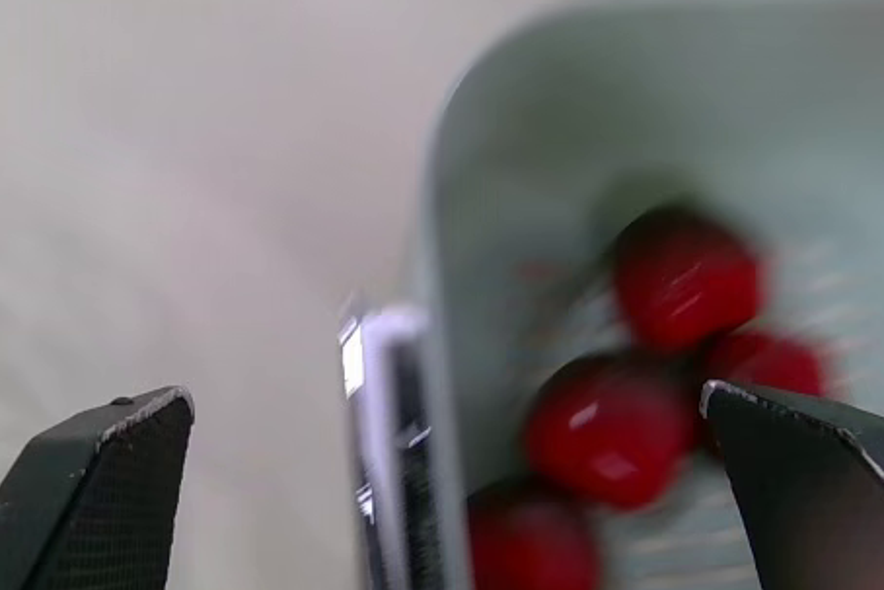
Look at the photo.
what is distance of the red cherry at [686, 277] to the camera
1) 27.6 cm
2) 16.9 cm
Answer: 2
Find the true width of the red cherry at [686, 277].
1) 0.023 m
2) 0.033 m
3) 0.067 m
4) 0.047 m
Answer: 2
